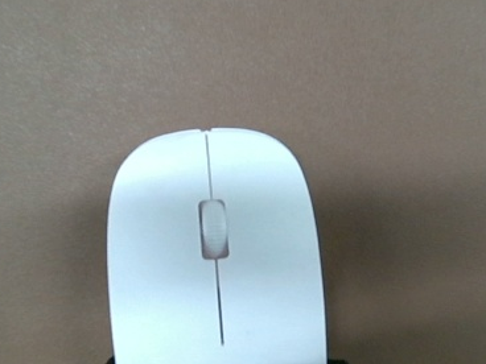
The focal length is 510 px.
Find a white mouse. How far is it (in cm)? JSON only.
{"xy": [218, 303], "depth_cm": 13.7}
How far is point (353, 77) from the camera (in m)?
0.158
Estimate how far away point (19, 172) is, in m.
0.150
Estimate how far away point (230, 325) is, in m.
0.137
